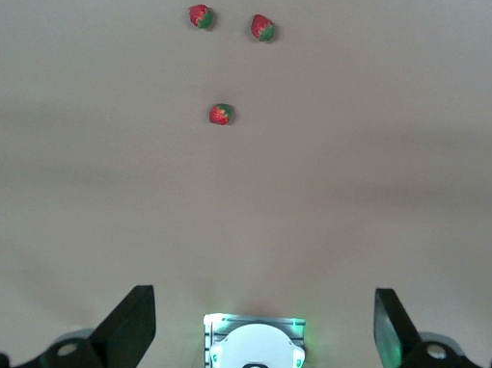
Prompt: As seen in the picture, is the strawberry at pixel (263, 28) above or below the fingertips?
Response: In the picture, the strawberry at pixel (263, 28) is above the fingertips.

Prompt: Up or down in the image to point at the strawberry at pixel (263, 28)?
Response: Up, in its own frame.

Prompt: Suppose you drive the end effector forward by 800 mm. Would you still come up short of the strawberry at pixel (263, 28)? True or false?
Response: false

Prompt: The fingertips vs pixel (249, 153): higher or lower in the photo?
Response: In the photo, the fingertips appear lower than pixel (249, 153).

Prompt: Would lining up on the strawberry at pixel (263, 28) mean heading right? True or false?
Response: false

